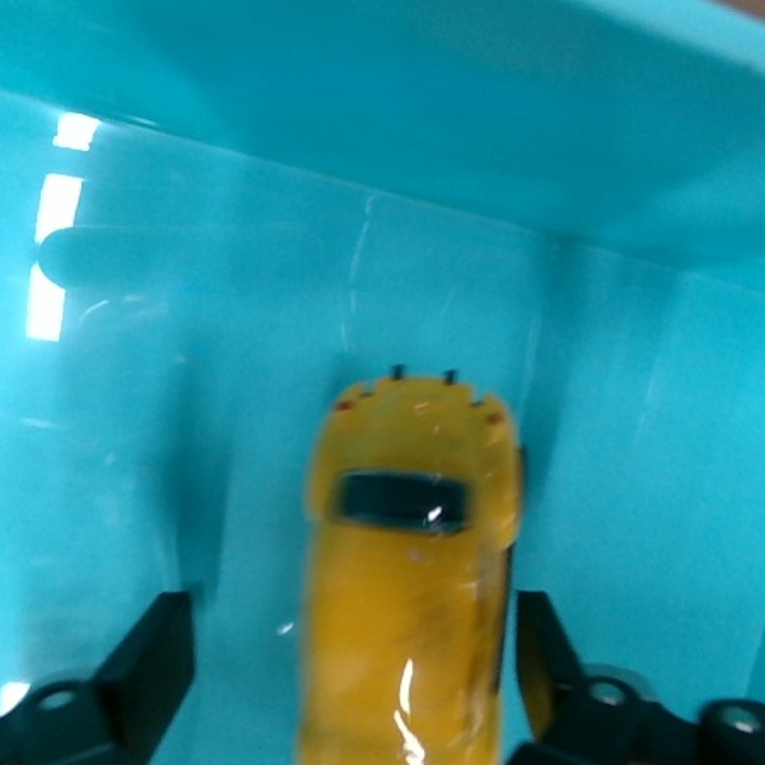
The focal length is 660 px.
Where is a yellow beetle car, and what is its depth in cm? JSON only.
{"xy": [413, 613], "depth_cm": 12.6}
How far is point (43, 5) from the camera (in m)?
0.084
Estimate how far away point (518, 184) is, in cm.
12.2
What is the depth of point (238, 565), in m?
0.156
